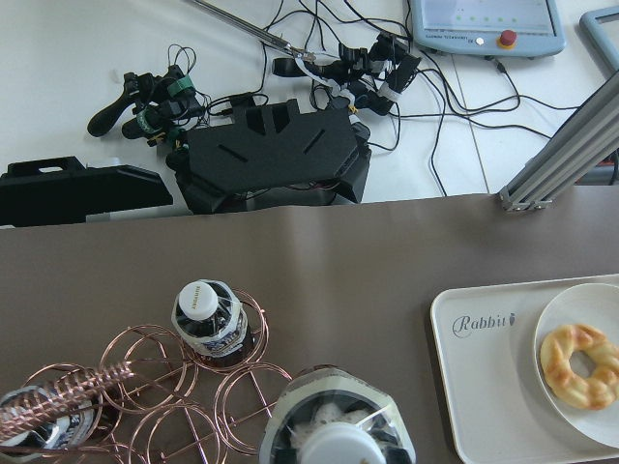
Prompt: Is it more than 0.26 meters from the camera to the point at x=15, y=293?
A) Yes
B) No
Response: A

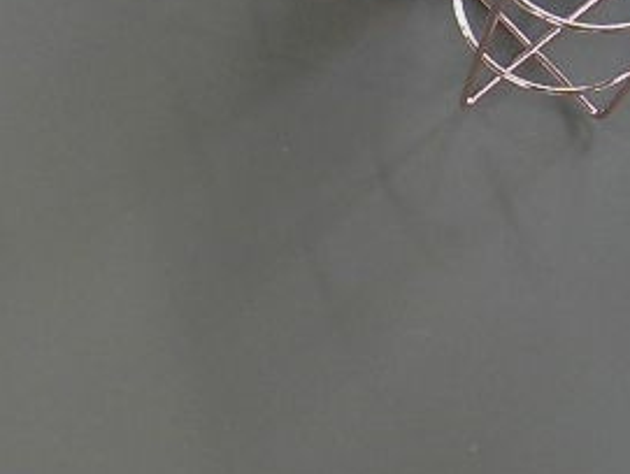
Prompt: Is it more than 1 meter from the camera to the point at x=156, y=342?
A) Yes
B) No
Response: B

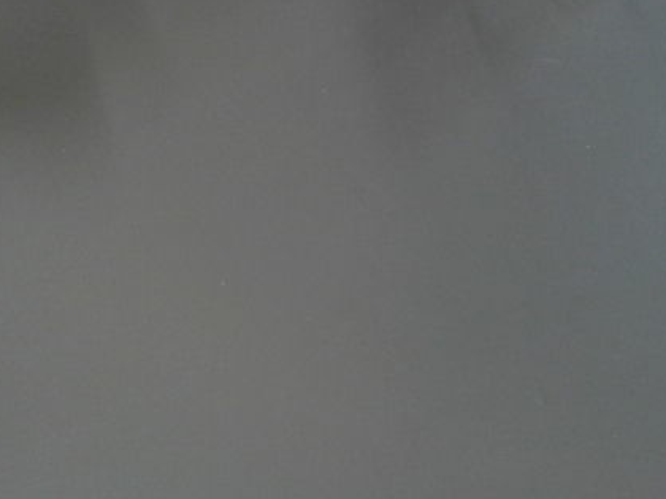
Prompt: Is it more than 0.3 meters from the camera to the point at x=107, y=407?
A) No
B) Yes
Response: B

